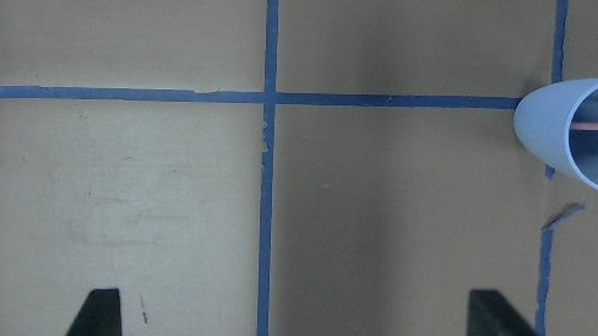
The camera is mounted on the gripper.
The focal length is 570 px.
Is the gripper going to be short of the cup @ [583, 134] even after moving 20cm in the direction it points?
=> yes
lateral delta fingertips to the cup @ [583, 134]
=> Estimate: 0.267m to the right.
